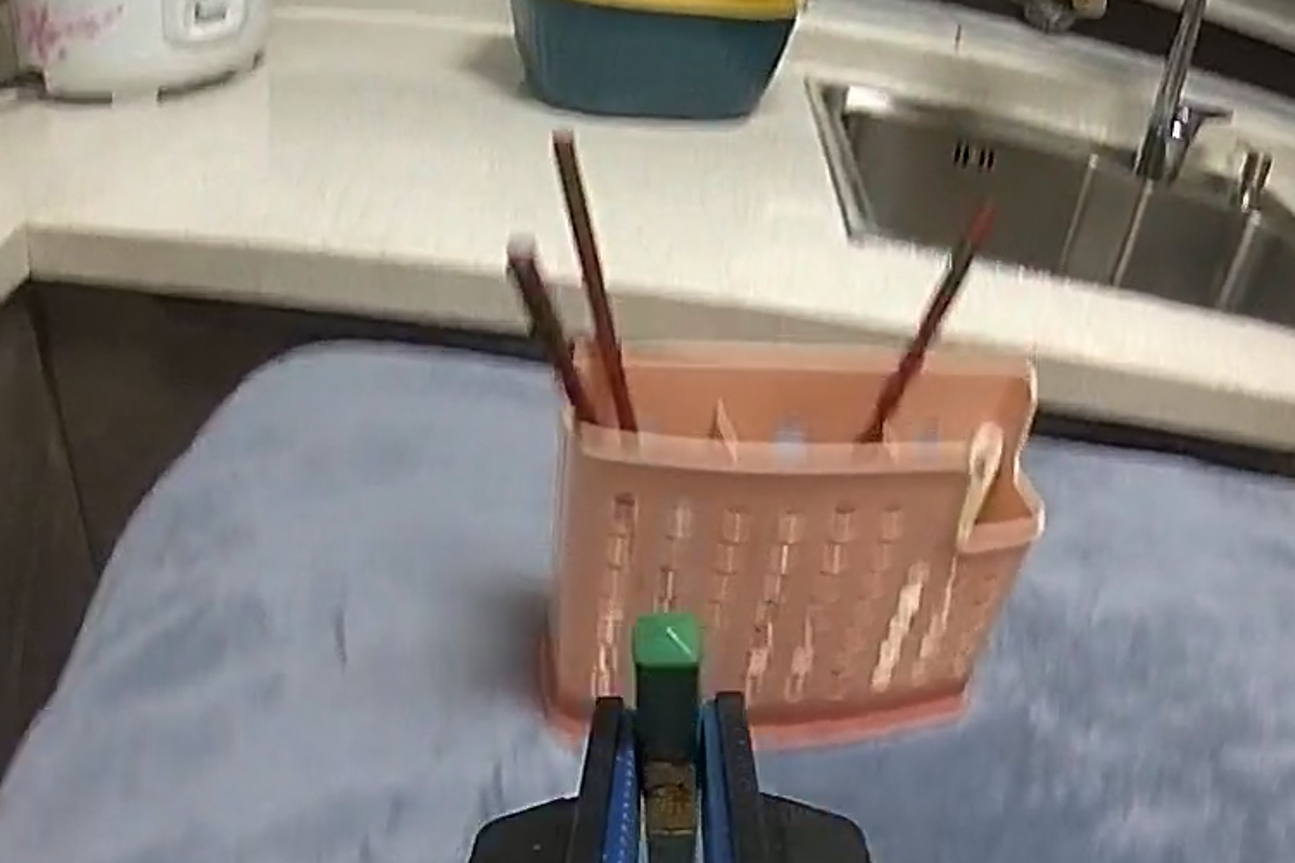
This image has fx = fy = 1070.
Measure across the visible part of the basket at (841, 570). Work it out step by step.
Physical size ≈ 16.1 cm
Edges: (785, 741), (808, 350)
Size in the image = sqrt((808 - 785)^2 + (741 - 350)^2) = 392 px
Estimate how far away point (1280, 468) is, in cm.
69.0
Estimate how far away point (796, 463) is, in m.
0.34
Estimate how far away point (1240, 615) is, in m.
0.52
